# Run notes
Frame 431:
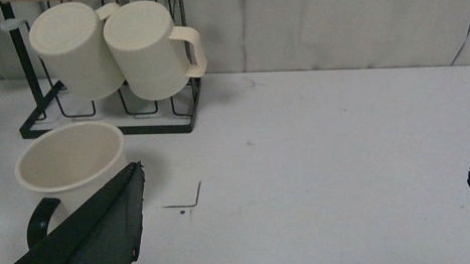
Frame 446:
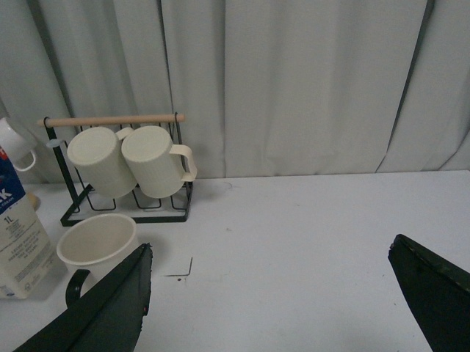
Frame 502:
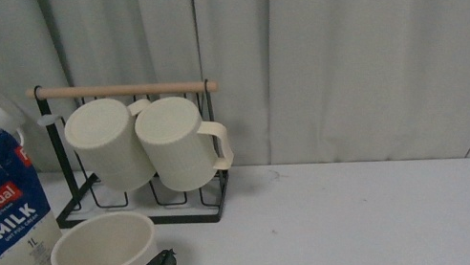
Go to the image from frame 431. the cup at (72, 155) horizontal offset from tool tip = 0.198 m left
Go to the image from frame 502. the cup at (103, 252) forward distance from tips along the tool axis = 0.230 m
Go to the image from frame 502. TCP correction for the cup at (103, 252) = 0.203 m left, then 0.215 m down
